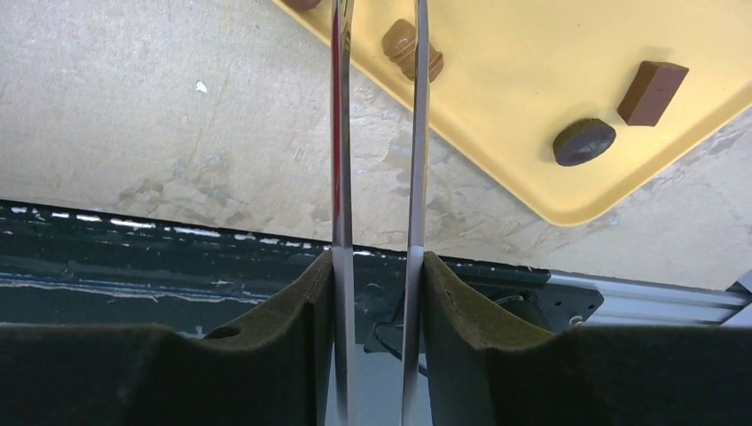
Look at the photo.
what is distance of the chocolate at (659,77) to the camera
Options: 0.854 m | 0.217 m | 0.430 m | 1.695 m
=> 0.217 m
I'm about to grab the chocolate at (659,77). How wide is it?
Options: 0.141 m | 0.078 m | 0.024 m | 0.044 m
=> 0.024 m
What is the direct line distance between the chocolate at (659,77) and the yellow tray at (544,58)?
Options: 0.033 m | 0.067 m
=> 0.067 m
